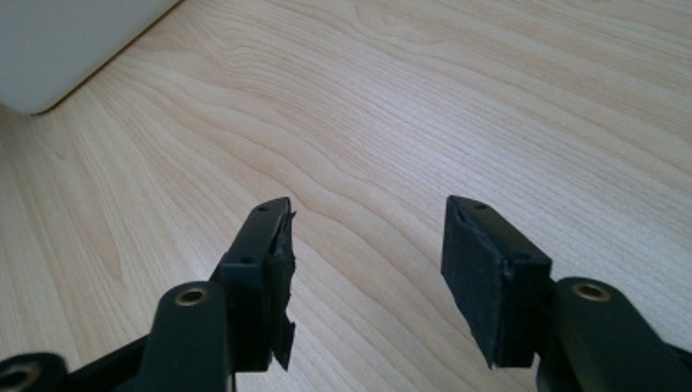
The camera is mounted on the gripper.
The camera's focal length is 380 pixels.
(1) Would the surface at (506, 299) be farther from the viewpoint than the white bin seen at (62, 43)?
Solution: no
(2) How distant is the white bin seen at (62, 43) from the surface at (506, 299)? Use a full sentence.
Solution: A string stretched from the surface at (506, 299) to the white bin seen at (62, 43) would measure 383 mm.
(3) I want to know how far the surface at (309, 136) is from the camera. Use a full sentence.
Solution: The distance between the lens and the surface at (309, 136) is 227 mm.
(4) what is distance between the surface at (276, 132) and the surface at (74, 310)
Use a full sentence.
Solution: Between the surface at (276, 132) and the surface at (74, 310), the distance is 159 mm.
(5) I'd like to know the distance between the surface at (211, 225) and the surface at (631, 310). Use a full sentence.
Solution: The surface at (631, 310) lies at a distance from the surface at (211, 225) of about 198 mm.
